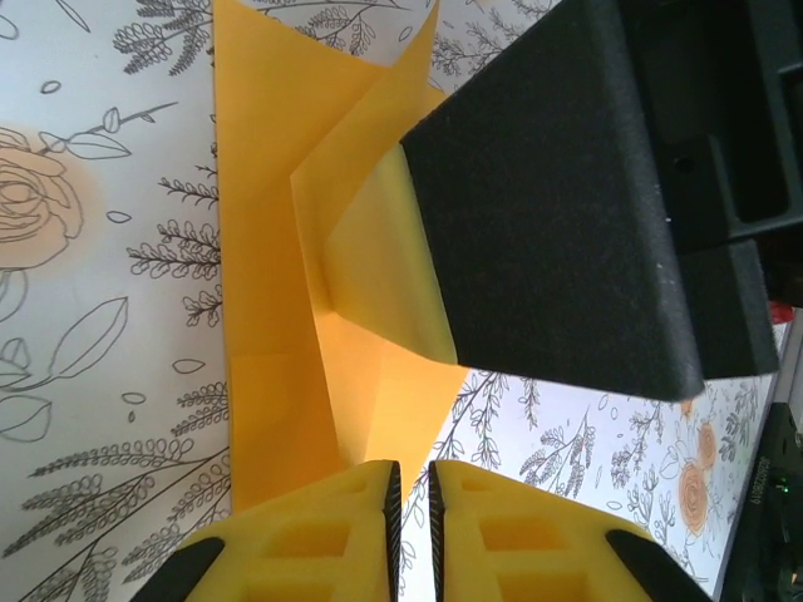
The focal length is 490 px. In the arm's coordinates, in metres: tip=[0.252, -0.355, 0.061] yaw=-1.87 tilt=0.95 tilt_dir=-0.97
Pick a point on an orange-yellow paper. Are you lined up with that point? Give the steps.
Orange-yellow paper: pixel (328, 395)
Spot straight below the gripper: (299, 466)
Gap right in the image ≈ 0.008 m
Gap up in the image ≈ 0.018 m
Image right, in the arm's axes = (cos(yaw), sin(yaw)) = (cos(-1.87), sin(-1.87)) = (-0.295, -0.956)
Image up, in the arm's axes = (-sin(yaw), cos(yaw)) = (0.956, -0.295)
Move = gap right × image right + gap up × image up = 0.008 × (-0.295, -0.956) + 0.018 × (0.956, -0.295) = (0.015, -0.013) m
New position = tip + move = (0.252, -0.355) + (0.015, -0.013) = (0.267, -0.368) m
Distance to move = √(0.015² + (-0.013)²) = 0.01985 m
Lined up (within 0.02 m)? 0.01985 < 0.02, so yes
